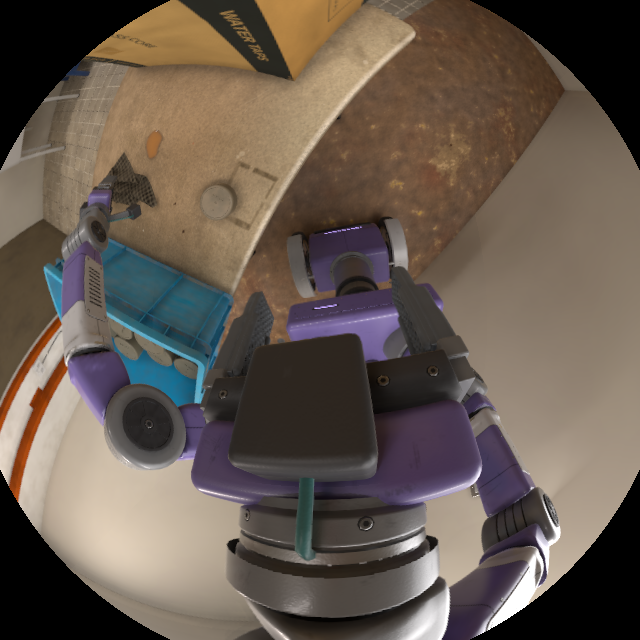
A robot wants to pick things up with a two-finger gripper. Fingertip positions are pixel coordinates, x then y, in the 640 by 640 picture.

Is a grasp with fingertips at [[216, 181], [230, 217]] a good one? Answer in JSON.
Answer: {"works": true}

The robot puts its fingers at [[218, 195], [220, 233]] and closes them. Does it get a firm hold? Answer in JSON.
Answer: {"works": false, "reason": "finger_hits_object"}

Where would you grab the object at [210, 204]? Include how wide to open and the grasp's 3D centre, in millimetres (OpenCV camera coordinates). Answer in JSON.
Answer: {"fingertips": [[214, 182], [226, 218]], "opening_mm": 90, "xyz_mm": [-216, -258, 376]}

